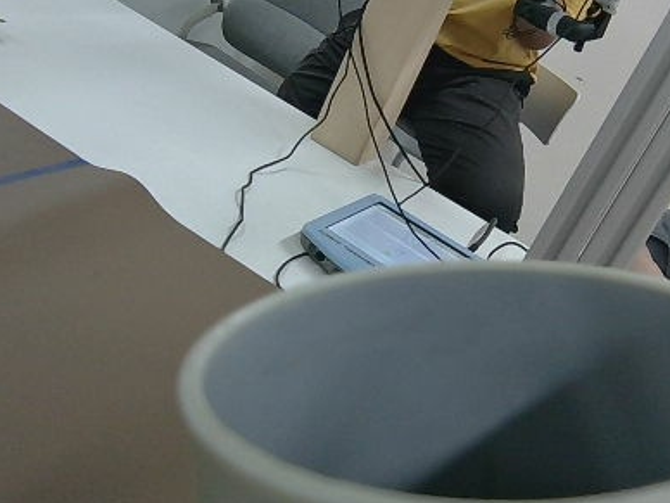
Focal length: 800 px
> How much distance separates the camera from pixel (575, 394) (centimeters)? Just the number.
13.8
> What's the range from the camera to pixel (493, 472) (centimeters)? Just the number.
14.8
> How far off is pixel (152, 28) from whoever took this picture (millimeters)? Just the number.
1428
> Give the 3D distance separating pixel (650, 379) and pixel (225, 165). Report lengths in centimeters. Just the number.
97.3
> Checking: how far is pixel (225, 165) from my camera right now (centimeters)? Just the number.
107.1
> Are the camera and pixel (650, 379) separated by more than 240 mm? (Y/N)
N
